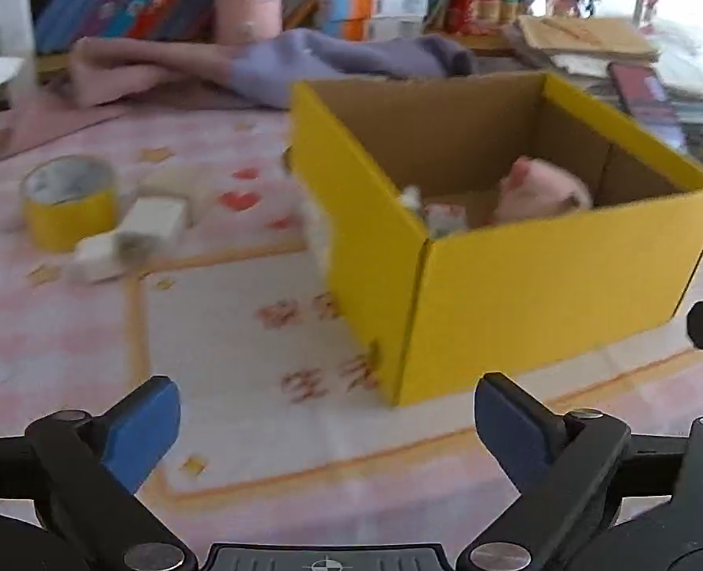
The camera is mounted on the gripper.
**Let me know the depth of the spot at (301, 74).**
roughly 64.6 cm

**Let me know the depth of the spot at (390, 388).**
roughly 33.7 cm

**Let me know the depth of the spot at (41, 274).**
roughly 40.5 cm

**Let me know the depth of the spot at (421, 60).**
roughly 72.7 cm

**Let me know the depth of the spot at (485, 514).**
roughly 29.1 cm

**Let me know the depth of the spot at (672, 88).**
roughly 66.0 cm

